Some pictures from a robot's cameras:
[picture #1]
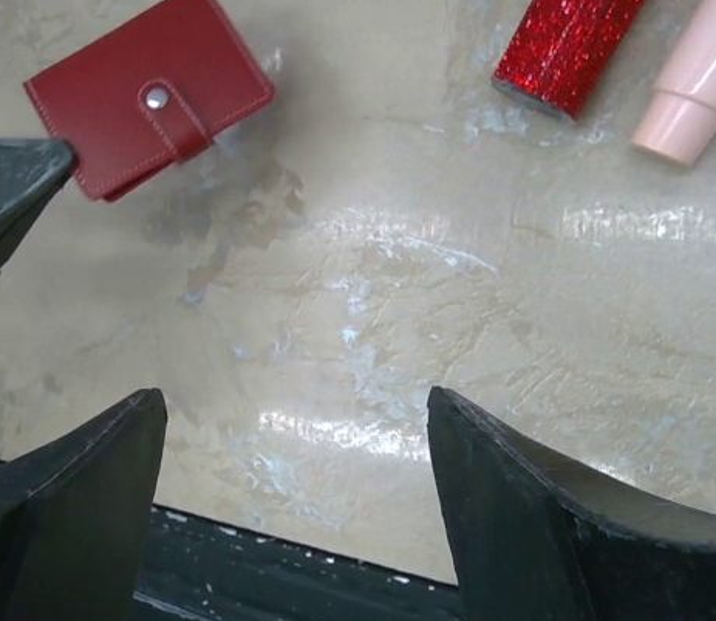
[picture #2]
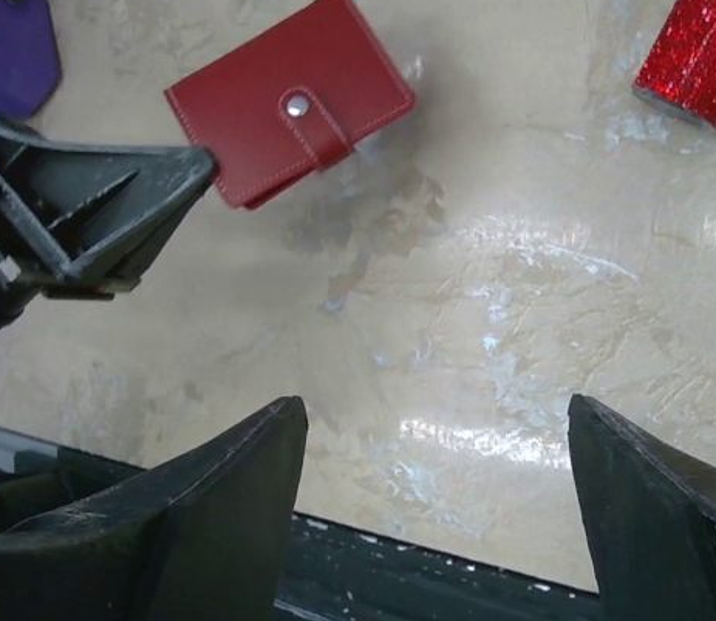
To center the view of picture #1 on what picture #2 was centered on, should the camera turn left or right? left
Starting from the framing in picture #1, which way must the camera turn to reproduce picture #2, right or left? left
